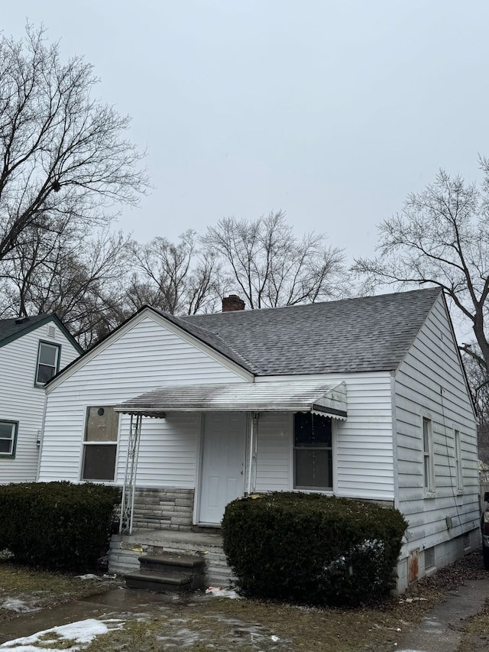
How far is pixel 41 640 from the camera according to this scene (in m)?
5.36

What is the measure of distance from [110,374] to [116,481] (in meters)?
2.14

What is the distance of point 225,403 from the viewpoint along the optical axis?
8.70 metres

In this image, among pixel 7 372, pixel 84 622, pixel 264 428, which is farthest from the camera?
pixel 7 372

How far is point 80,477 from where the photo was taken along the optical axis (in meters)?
11.3

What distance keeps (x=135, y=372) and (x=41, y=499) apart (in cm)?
318

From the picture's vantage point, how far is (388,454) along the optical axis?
854 centimetres

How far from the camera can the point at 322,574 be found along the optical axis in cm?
677

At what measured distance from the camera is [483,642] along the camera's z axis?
5938 mm

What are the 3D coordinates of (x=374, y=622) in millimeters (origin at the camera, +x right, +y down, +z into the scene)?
(1496, 3404, 6414)

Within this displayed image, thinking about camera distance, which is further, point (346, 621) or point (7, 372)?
point (7, 372)

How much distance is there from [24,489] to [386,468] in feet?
19.5

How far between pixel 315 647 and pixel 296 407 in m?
3.23

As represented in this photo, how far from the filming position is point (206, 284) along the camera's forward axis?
3462cm

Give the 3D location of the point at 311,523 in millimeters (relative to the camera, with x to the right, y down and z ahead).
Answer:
(826, 2444, 6898)

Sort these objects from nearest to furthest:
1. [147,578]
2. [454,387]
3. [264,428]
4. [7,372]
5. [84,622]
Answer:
[84,622] < [147,578] < [264,428] < [454,387] < [7,372]

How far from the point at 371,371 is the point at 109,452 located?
5.49 metres

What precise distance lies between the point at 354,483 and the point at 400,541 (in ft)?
4.85

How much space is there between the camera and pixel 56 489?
9336mm

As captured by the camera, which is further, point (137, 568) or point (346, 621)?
point (137, 568)

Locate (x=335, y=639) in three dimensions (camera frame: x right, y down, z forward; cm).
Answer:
(92, 317, 565)

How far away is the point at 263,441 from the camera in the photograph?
381 inches

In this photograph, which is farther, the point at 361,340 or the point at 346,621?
the point at 361,340
